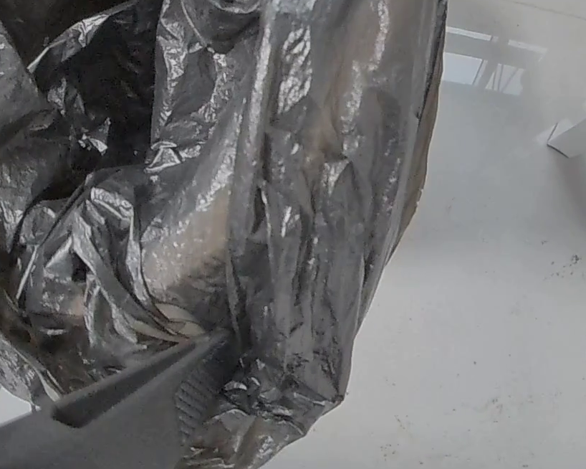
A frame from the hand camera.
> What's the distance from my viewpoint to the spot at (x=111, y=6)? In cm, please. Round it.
18 cm
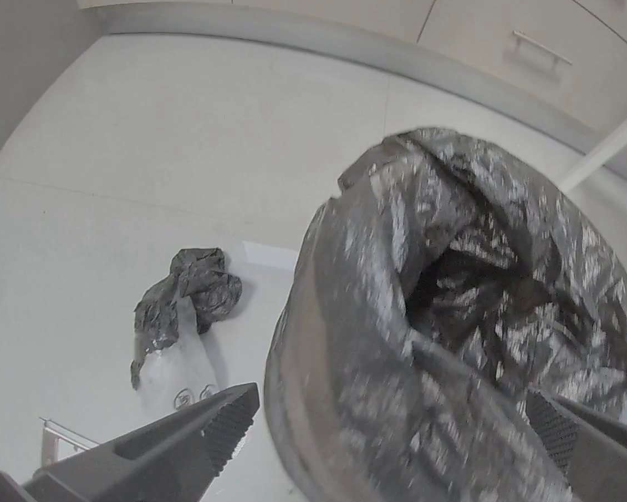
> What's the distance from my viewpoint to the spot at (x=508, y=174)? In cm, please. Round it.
14 cm
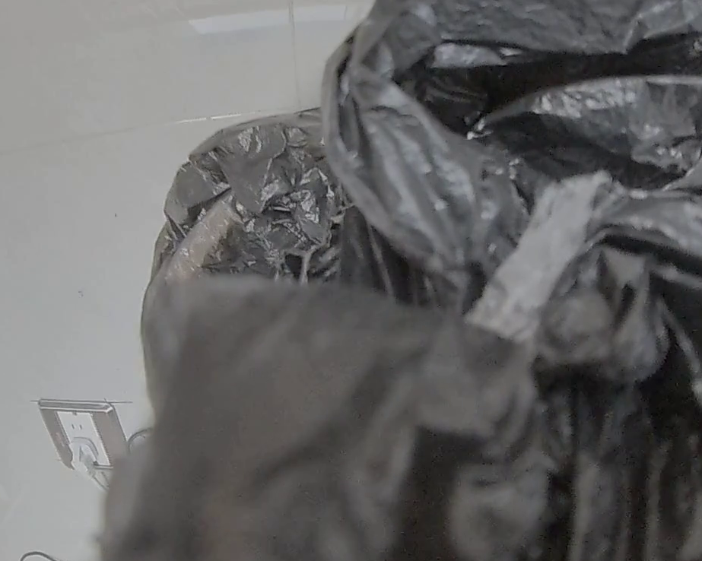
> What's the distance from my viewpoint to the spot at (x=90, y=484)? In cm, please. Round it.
49 cm
